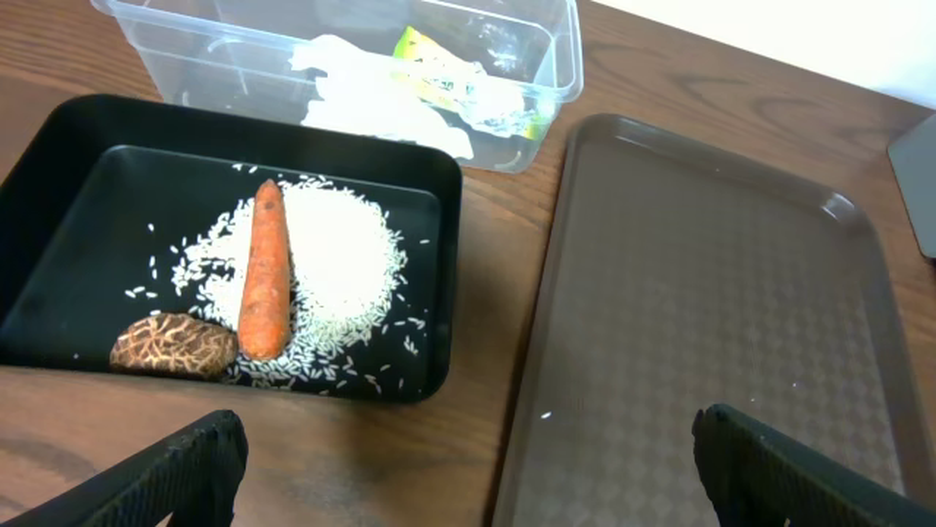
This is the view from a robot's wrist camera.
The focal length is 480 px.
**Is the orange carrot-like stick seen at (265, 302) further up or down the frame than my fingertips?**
Up.

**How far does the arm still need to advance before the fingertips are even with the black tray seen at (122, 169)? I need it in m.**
0.261 meters.

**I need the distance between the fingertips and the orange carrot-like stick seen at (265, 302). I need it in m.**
0.222 meters.

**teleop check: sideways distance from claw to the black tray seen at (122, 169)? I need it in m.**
Left 0.251 meters.

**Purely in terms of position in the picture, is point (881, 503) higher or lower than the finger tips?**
Lower.

